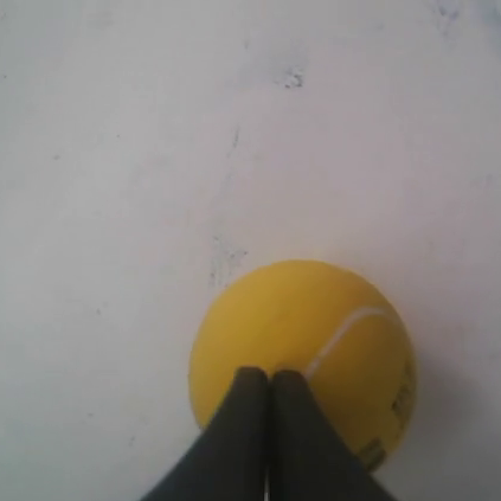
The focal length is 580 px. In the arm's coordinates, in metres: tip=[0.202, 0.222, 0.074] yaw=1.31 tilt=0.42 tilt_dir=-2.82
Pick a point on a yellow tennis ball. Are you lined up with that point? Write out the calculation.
Yellow tennis ball: at (307, 316)
Spot straight below the gripper: (314, 357)
Offset right in the picture: about 0.005 m
Offset up in the picture: about 0.019 m
Picture right, in the arm's axes = (cos(yaw), sin(yaw)) = (cos(1.31), sin(1.31)) = (0.258, 0.966)
Picture up, in the arm's axes = (-sin(yaw), cos(yaw)) = (-0.966, 0.258)
Move = offset right * picture right + offset up * picture up = 0.005 * (0.258, 0.966) + 0.019 * (-0.966, 0.258) = (-0.017, 0.010) m
Target = tip + move = (0.202, 0.222) + (-0.017, 0.010) = (0.185, 0.232) m
Length of the move = sqrt((-0.017)^2 + 0.010^2) = 0.01972 m
Lined up (within 0.02 m)? 0.01972 < 0.02, so yes
